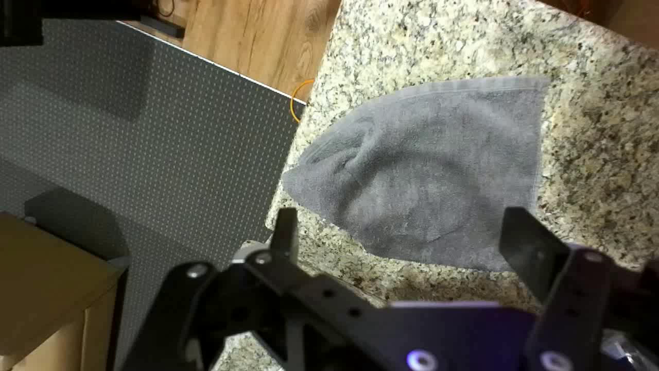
The depth of the granite counter near [591, 154] is 53.9 centimeters.
Between the granite counter near [591, 154] and the grey towel near [442, 164], the distance is 20.7 centimeters.
Side to side, the width of the grey towel near [442, 164] is about 37.2 centimeters.
